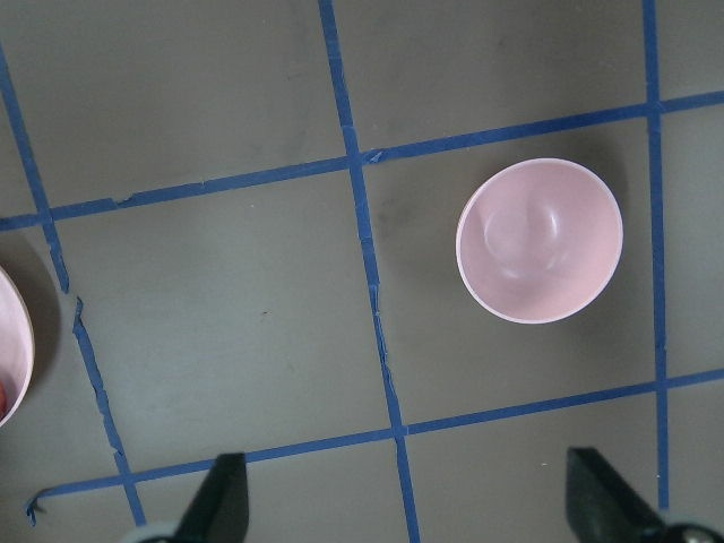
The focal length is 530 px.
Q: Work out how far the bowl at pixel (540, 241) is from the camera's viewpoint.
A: 42.0 cm
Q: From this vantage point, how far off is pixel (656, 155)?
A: 41.5 cm
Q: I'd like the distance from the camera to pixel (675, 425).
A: 47.5 cm
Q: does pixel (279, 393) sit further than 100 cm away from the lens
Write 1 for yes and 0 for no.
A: 0
